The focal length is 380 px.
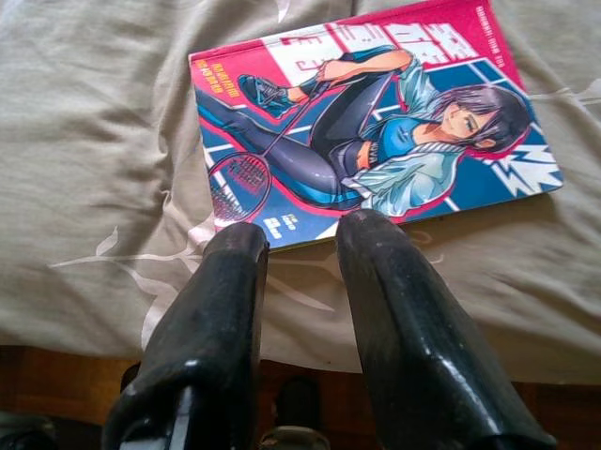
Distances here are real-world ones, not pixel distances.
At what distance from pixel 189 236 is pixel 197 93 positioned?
93mm

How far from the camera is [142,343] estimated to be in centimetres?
25.4

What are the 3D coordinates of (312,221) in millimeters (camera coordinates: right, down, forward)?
(9, 0, 223)

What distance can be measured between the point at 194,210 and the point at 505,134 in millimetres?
199

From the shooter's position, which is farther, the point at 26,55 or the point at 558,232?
the point at 26,55

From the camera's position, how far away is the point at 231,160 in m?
0.231

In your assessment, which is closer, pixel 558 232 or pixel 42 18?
pixel 558 232

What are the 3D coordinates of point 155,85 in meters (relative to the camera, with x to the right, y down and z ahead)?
(-0.098, -0.095, 0.259)

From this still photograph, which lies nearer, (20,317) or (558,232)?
(558,232)

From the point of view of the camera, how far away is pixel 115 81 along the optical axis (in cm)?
26.1

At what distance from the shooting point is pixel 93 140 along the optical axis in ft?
0.843

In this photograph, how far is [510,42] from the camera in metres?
0.240

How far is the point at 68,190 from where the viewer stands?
0.254 metres

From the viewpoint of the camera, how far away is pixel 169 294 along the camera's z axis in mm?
248

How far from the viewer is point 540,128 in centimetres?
22.2

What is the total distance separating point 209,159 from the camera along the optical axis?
0.231 meters

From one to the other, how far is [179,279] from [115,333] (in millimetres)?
62

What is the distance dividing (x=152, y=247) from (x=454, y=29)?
0.794 ft

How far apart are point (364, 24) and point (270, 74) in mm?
70

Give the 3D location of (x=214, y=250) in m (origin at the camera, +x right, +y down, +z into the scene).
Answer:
(-0.017, 0.006, 0.077)

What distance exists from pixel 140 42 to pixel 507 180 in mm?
259
